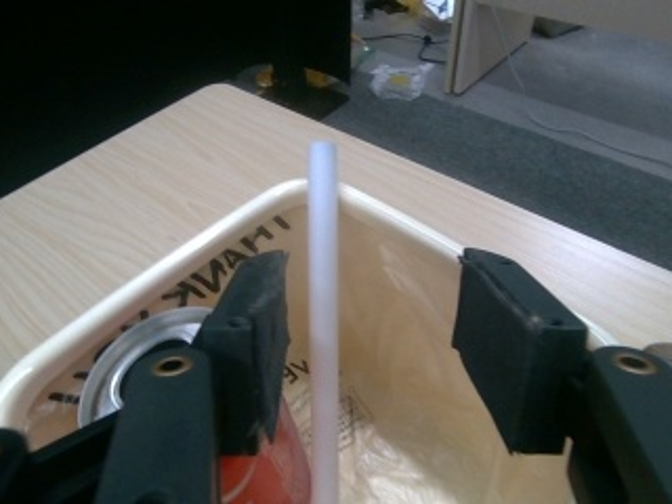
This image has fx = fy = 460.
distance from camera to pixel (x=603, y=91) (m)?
~1.61 meters
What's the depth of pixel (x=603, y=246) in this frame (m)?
~0.35 meters
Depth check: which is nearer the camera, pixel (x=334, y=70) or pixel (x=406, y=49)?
pixel (x=334, y=70)
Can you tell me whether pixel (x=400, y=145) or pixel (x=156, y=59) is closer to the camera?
pixel (x=156, y=59)
